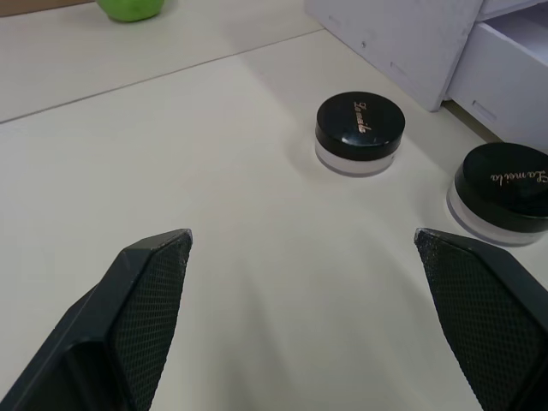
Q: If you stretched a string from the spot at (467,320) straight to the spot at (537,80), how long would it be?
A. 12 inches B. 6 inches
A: B
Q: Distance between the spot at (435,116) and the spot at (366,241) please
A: 5 inches
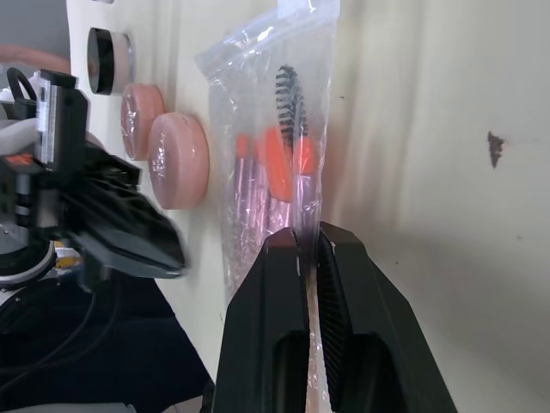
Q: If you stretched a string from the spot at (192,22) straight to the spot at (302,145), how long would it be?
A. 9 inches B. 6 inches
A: B
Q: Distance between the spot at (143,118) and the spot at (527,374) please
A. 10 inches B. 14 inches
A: A
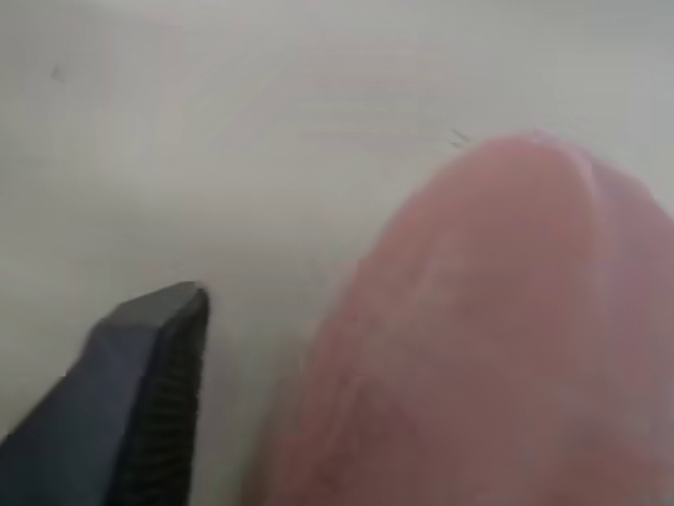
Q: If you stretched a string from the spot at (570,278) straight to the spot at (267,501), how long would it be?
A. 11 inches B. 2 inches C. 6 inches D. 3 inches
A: B
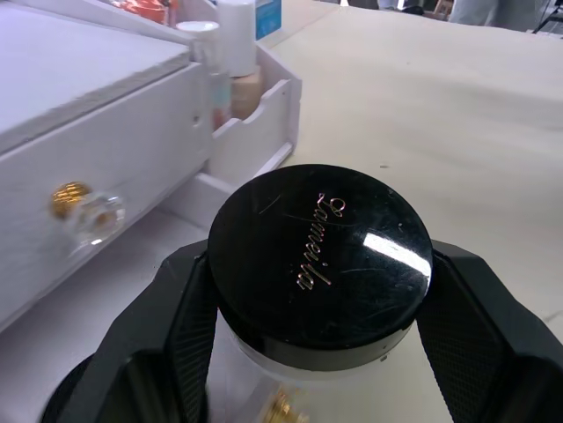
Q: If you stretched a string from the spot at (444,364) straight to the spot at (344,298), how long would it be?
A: 1 inch
